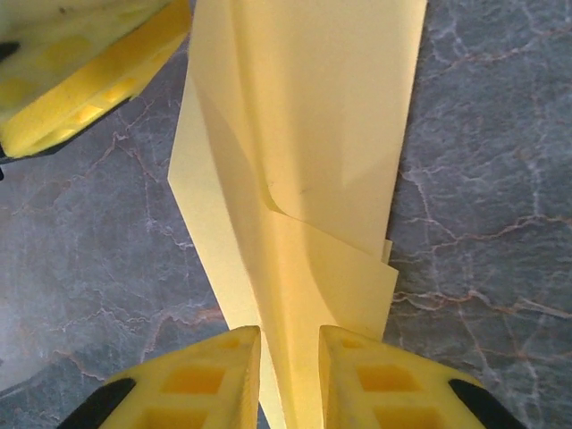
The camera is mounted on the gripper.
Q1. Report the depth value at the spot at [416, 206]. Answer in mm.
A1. ~92 mm

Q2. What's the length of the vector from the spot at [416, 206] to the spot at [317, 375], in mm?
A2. ~59 mm

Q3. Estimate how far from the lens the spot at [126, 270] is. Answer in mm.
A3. ~171 mm

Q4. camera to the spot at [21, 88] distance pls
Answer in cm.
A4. ~6.6 cm

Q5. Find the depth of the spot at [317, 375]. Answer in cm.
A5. ~10.7 cm

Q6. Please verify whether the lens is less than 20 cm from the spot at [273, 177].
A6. Yes

